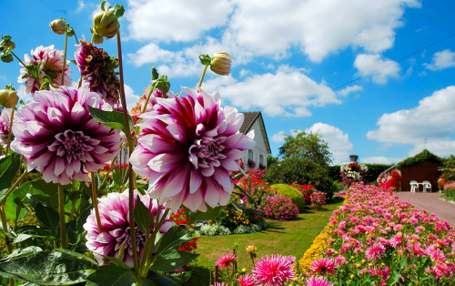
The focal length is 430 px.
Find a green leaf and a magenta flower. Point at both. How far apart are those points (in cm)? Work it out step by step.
Green leaf: pixel (172, 260), depth ~ 54.9 cm
Magenta flower: pixel (190, 150), depth ~ 53.4 cm
Gap in the image plane ~ 14.4 cm
Depth gap = 54.9 - 53.4 = 1.5 cm
Straight-line distance = sqrt(gap in the image plane**2 + depth gap**2) = sqrt(14.4**2 + 1.5**2) = 14.5 cm
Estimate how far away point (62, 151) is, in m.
0.56
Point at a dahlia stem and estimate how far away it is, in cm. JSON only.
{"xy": [129, 150], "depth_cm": 54.3}
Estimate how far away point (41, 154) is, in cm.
56.0
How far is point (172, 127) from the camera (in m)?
0.53
